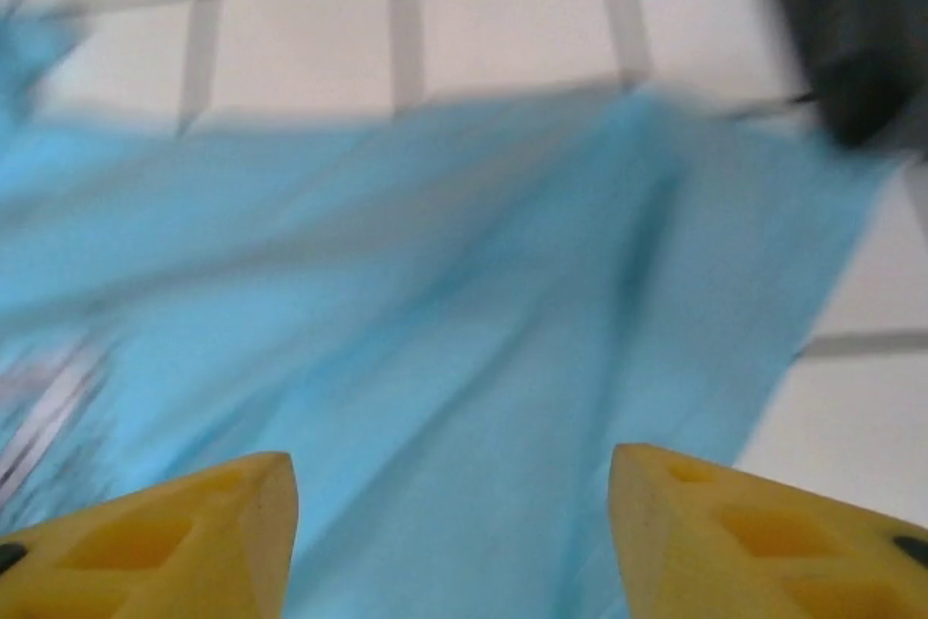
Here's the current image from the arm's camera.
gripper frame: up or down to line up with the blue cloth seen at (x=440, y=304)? down
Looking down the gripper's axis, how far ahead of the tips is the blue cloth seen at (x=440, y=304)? approx. 13.4 cm
